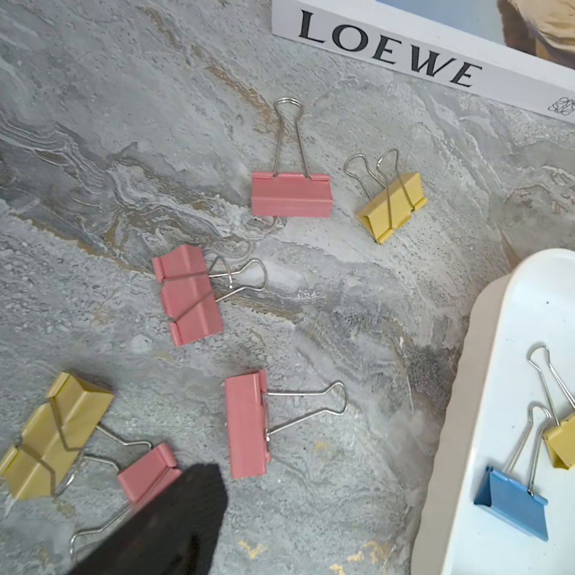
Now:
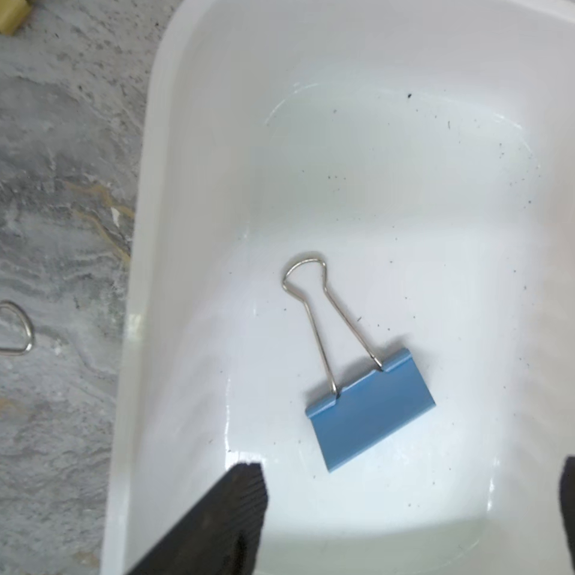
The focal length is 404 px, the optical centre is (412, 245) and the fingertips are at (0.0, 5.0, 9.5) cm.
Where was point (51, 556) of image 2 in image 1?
[319, 564]
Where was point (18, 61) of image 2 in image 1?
[376, 255]
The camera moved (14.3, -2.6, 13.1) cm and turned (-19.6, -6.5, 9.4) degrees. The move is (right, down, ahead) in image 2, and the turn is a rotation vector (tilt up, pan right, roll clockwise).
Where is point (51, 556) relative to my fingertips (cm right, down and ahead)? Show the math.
In image 1: (319, 564)
Lens distortion: small
Corrected for the turn = (319, 564) rotated by (19.6, 6.5, -9.4) degrees = (411, 385)
Disparity in x = 411 - 51 = 360 px
Pixels from centre = 411 - 412 = -1 px
Depth = (focal length * move right - pixels from centre * move ahead) / disparity = (404 * 14.3 - (-1) * 13.1) / 360 = (5777.2 - (-13.1)) / 360 = 5790.3 / 360 = 16.1 cm
Right of the camera ≈ -14.4 cm
Down from the camera ≈ 11.7 cm
Offset = (right, down, depth) - fingertips = (-14.4, 11.7, 16.1) - (0.0, 5.0, 9.5) = (-14.4, 6.7, 6.6) cm
Would closing now pinch that exact spot? no
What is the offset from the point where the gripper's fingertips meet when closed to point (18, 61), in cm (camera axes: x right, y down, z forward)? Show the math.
In image 1: (376, 255)
Lens distortion: small
Corrected for the turn = (376, 255) rotated by (19.6, 6.5, -9.4) degrees = (412, 115)
Disparity in x = 412 - 18 = 394 px
Pixels from centre = 412 - 412 = 0 px
Depth = (focal length * move right - pixels from centre * move ahead) / disparity = (404 * 14.3 - 0 * 13.1) / 394 = (5777.2 - 0) / 394 = 5777.2 / 394 = 14.7 cm
Right of the camera ≈ -14.4 cm
Down from the camera ≈ -6.3 cm
Offset = (right, down, depth) - fingertips = (-14.4, -6.3, 14.7) - (0.0, 5.0, 9.5) = (-14.4, -11.3, 5.2) cm
Would closing now pinch that exact spot? no
